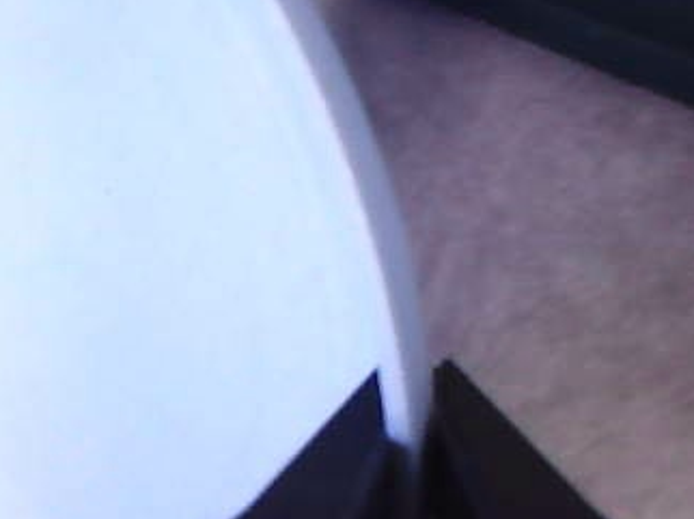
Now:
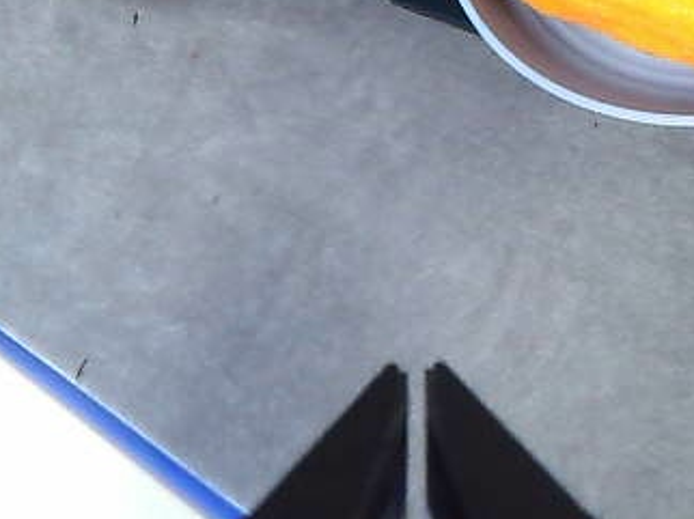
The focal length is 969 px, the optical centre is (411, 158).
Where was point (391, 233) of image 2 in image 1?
hidden
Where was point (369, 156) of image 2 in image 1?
hidden
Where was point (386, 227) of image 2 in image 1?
hidden
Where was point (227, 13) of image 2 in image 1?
out of view
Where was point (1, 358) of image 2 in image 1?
out of view
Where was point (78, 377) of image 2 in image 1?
out of view
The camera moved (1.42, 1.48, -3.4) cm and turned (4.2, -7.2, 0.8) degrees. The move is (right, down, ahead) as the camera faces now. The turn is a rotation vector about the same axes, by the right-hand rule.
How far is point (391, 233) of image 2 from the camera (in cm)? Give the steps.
Same point in image 1: hidden, so can't triangulate
Estimated depth ≈ 35.6 cm
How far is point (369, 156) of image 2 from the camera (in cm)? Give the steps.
Same point in image 1: hidden, so can't triangulate
Estimated depth ≈ 36.9 cm
